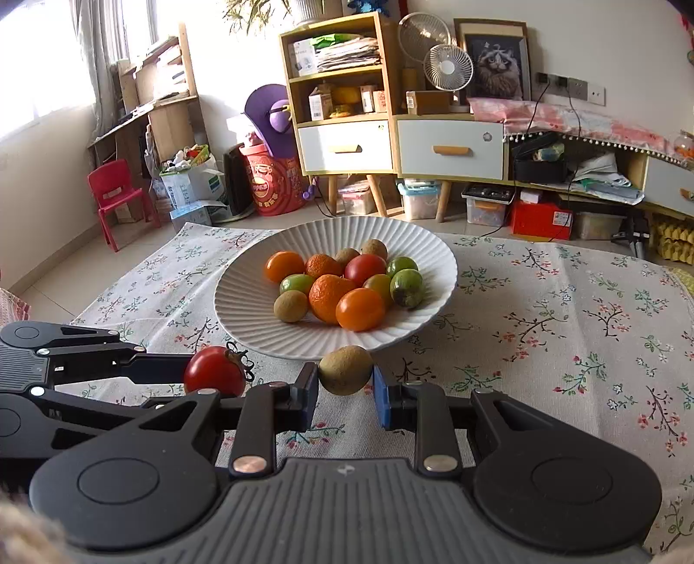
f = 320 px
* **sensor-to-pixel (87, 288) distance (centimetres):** 118.0
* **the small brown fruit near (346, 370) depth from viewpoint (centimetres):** 13.9
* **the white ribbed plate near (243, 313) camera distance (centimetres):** 25.2
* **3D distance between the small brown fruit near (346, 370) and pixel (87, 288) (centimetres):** 160.9
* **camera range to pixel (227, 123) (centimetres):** 150.1
